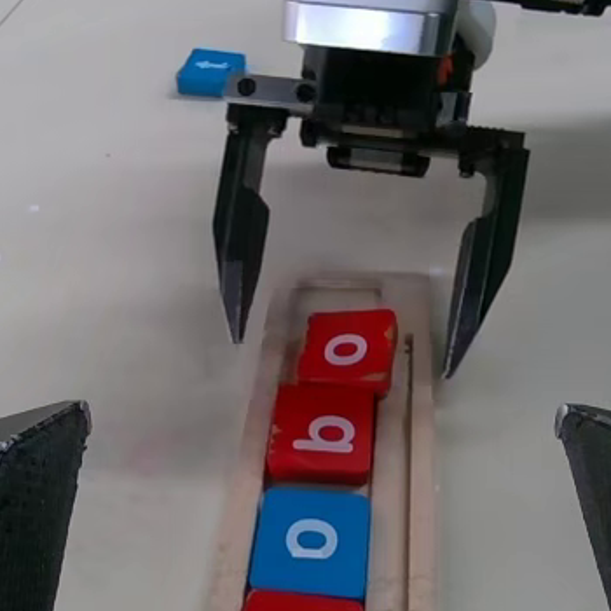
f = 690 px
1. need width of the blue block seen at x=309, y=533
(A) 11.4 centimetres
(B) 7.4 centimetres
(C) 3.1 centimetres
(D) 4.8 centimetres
(C) 3.1 centimetres
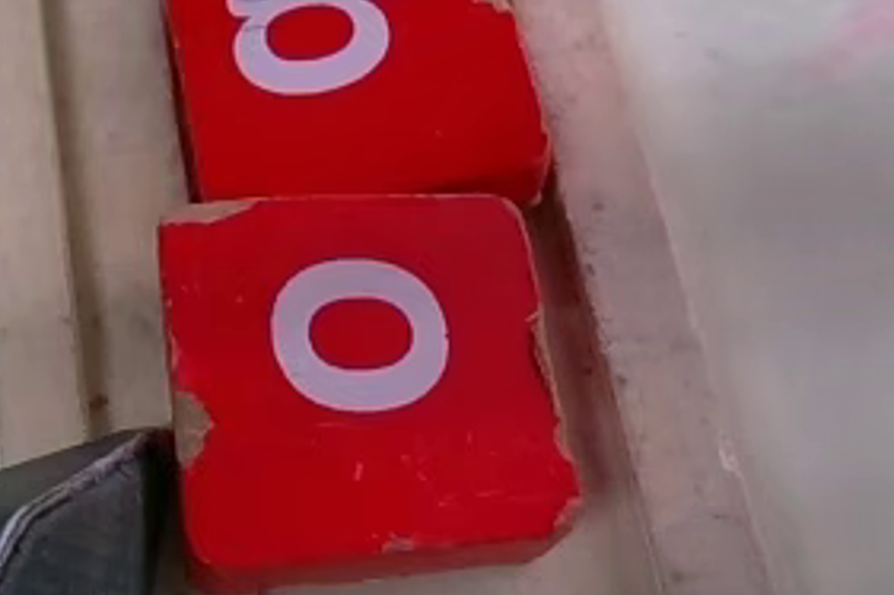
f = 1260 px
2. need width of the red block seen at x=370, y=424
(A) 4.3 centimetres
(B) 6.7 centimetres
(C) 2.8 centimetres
(C) 2.8 centimetres
